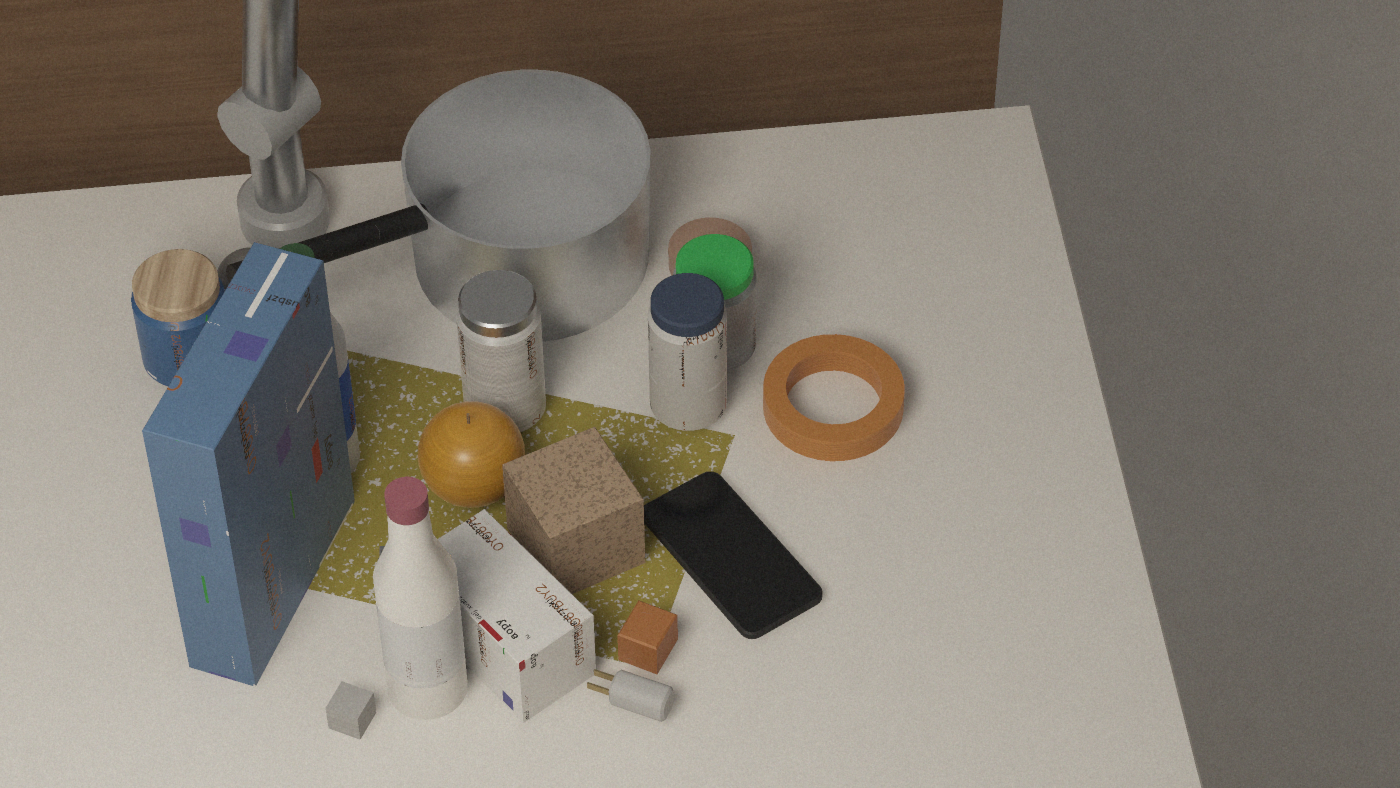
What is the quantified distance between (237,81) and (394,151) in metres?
0.17

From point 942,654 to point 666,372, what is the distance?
1.016ft

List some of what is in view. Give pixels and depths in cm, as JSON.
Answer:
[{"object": "box", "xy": [251, 463], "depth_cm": 246.8}, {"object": "pot", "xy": [521, 192], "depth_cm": 292.5}]

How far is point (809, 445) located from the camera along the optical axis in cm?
273.1

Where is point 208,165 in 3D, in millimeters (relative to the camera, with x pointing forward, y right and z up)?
(3188, -449, 209)

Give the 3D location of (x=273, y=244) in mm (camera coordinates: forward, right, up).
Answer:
(2874, -351, 123)

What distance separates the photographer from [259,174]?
2.84 meters

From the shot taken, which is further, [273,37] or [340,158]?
[340,158]

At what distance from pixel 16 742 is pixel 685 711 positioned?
49.4 cm

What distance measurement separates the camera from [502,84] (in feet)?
9.40

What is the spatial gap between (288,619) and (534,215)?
0.45m

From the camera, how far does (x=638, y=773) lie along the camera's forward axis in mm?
2551

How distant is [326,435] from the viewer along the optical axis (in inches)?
102.74

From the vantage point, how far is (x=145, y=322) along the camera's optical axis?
107.74 inches

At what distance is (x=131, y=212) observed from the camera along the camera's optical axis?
2.92m

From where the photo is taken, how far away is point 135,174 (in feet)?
10.45

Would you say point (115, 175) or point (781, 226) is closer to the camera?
point (781, 226)

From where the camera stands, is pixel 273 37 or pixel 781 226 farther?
pixel 781 226
